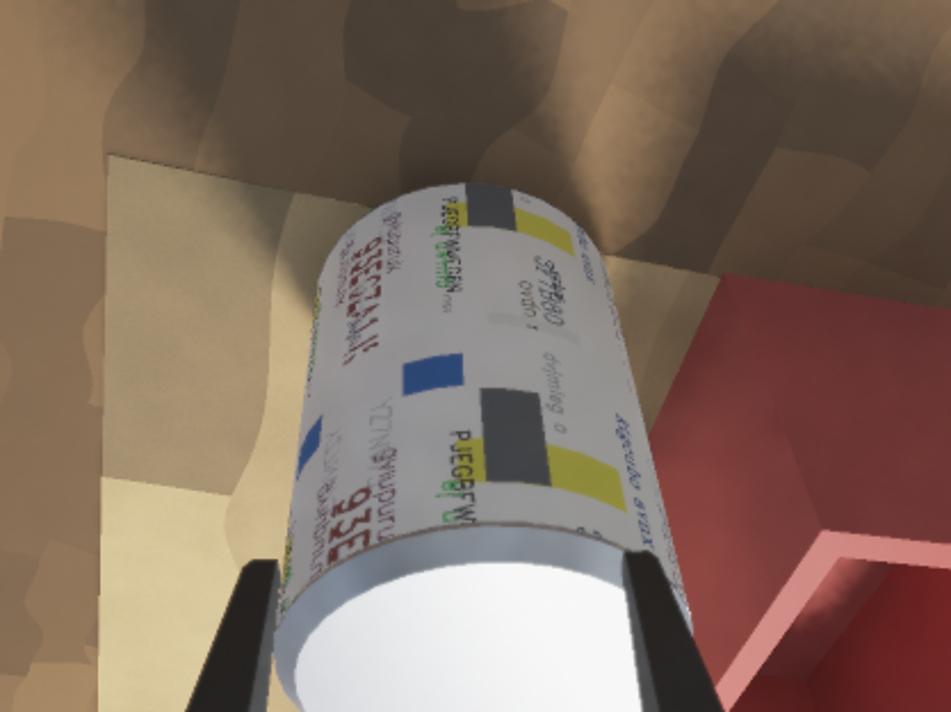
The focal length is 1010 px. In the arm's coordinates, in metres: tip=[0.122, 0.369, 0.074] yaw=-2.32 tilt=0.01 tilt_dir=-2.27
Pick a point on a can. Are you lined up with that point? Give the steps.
Can: at (466, 491)
Where the gripper would land: (437, 154)
Error right in the picture: about 0.002 m
Error up in the picture: about -0.005 m
Picture right, in the arm's axes = (cos(yaw), sin(yaw)) = (cos(-2.32), sin(-2.32)) = (-0.681, -0.732)
Picture up, in the arm's axes = (-sin(yaw), cos(yaw)) = (0.732, -0.681)
Move = error right * picture right + error up * picture up = 0.002 * (-0.681, -0.732) + (-0.005) * (0.732, -0.681) = (-0.005, 0.002) m
Target = tip + move = (0.122, 0.369) + (-0.005, 0.002) = (0.117, 0.371) m
Length of the move = sqrt((-0.005)^2 + 0.002^2) = 0.005 m
Lined up (within 0.02 m)? 0.005 < 0.02, so yes
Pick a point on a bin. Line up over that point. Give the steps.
Bin: at (920, 478)
Where the gripper would land: (437, 154)
Error right in the picture: about 0.098 m
Error up in the picture: about -0.040 m
Picture right, in the arm's axes = (cos(yaw), sin(yaw)) = (cos(-2.32), sin(-2.32)) = (-0.681, -0.732)
Picture up, in the arm's axes = (-sin(yaw), cos(yaw)) = (0.732, -0.681)
Move = error right * picture right + error up * picture up = 0.098 * (-0.681, -0.732) + (-0.040) * (0.732, -0.681) = (-0.096, -0.044) m
Target = tip + move = (0.122, 0.369) + (-0.096, -0.044) = (0.026, 0.325) m
Length of the move = sqrt((-0.096)^2 + (-0.044)^2) = 0.106 m
Lined up to begin with (within 0.02 m)? 0.106 >= 0.02, so no
